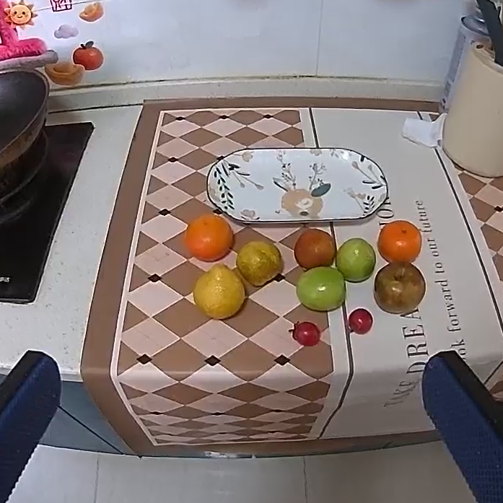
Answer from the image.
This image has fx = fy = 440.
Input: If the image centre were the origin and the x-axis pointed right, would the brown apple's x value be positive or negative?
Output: positive
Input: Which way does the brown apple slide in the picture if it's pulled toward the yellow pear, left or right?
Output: left
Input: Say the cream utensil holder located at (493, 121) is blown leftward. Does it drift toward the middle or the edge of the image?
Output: the middle
